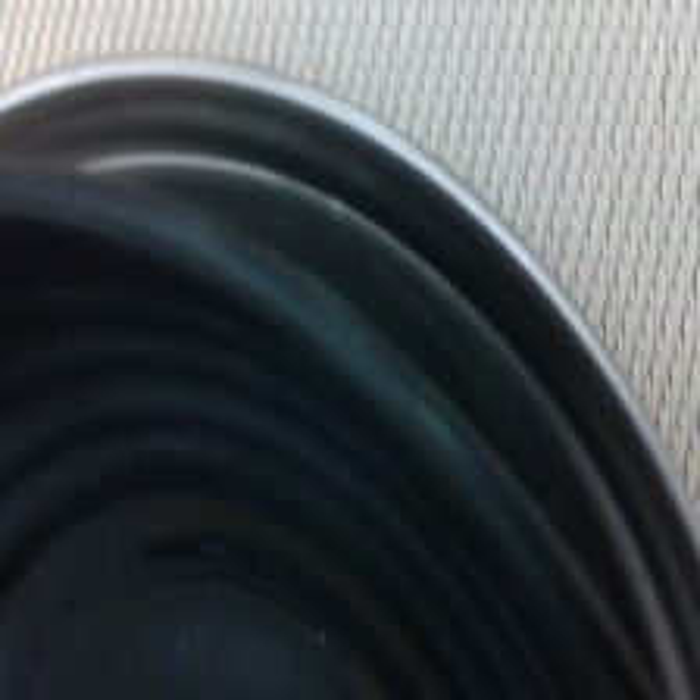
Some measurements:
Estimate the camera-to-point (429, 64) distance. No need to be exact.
11 centimetres
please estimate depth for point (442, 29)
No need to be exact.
11 centimetres
